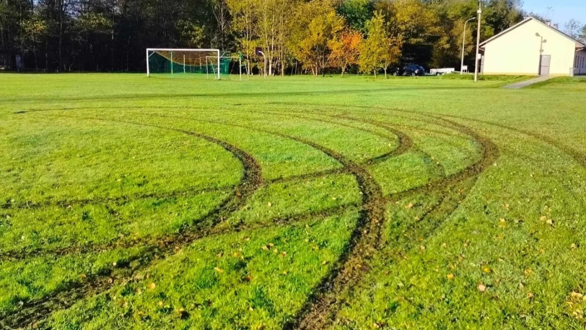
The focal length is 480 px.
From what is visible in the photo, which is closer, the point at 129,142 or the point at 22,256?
the point at 22,256

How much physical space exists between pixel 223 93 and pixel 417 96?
10.5 meters

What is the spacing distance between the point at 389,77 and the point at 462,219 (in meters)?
51.4

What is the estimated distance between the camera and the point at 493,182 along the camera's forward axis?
26.3 ft

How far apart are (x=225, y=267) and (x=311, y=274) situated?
2.82 feet

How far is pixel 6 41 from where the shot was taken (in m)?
62.9

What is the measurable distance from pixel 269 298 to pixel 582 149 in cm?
967

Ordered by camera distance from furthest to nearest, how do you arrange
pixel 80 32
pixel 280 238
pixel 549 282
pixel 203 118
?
1. pixel 80 32
2. pixel 203 118
3. pixel 280 238
4. pixel 549 282

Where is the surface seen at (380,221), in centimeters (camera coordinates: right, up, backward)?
(112, -72, -612)

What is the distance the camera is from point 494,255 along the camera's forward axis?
5.04 meters

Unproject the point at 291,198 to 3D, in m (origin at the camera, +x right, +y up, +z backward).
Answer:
(-0.03, -0.49, -7.03)

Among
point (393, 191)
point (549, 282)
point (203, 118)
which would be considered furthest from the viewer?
point (203, 118)

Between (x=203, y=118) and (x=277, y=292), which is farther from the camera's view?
(x=203, y=118)

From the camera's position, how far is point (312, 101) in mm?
21686

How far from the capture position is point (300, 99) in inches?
892

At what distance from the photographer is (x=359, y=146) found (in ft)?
36.0

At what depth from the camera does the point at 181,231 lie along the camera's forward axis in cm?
575

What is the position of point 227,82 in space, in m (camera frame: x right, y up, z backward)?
(-5.34, 6.65, -38.83)

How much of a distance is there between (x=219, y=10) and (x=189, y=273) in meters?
68.1

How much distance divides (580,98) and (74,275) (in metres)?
28.0

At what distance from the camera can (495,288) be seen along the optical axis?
4.34 m

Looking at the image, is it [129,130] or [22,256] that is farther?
[129,130]

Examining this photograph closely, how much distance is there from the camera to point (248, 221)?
6125 mm
